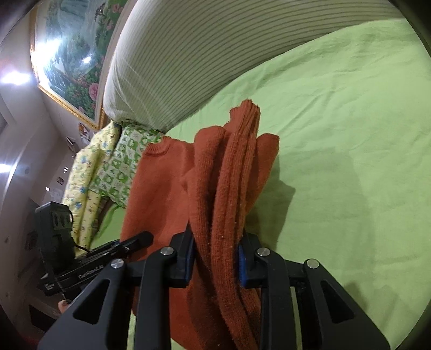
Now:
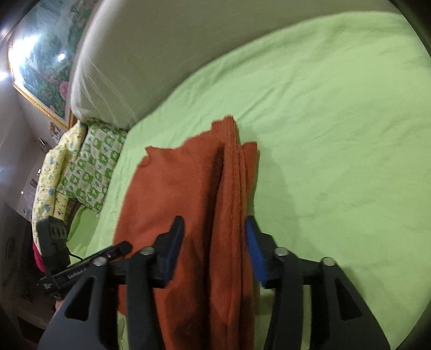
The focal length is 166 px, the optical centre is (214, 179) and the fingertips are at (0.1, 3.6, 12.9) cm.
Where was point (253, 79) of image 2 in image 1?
[297, 86]
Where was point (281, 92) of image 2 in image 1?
[326, 101]
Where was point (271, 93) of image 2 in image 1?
[316, 101]
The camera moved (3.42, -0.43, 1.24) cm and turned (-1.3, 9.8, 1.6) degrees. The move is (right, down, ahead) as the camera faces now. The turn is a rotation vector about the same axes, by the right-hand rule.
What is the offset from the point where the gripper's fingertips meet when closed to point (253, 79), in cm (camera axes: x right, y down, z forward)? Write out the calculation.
Match in image 1: (297, 86)
Lens distortion: too large to triangulate
Depth ≈ 23.6 cm
Right of the camera ≈ 6.6 cm
Down from the camera ≈ -16.9 cm
From the fingertips = (right, down, depth) − fingertips = (6.6, -16.9, 23.6) − (0.1, 3.6, 12.9) = (6.5, -20.5, 10.7) cm
Between the fingers? no
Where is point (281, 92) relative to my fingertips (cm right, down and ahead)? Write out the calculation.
Match in image 1: (326, 101)
Lens distortion: too large to triangulate
Depth ≈ 18.8 cm
Right of the camera ≈ 9.1 cm
Down from the camera ≈ -11.8 cm
From the fingertips = (right, down, depth) − fingertips = (9.1, -11.8, 18.8) − (0.1, 3.6, 12.9) = (9.0, -15.4, 5.9) cm
Between the fingers? no
